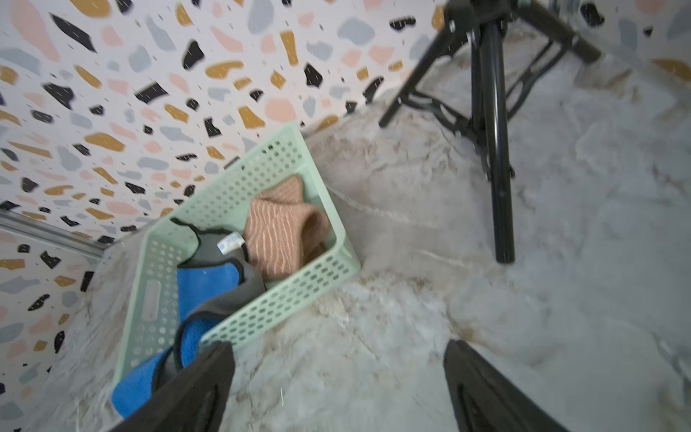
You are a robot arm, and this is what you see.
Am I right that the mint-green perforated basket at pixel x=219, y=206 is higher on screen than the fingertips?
yes
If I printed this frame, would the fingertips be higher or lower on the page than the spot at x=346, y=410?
higher
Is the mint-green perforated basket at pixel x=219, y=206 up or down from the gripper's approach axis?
down
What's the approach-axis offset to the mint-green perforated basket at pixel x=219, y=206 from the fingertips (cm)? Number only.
34.4
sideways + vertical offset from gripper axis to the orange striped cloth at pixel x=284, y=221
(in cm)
left 8.2, down 7.3
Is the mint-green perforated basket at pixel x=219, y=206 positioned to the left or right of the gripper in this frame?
left
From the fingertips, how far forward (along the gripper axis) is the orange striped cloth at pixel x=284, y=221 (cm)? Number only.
24.0
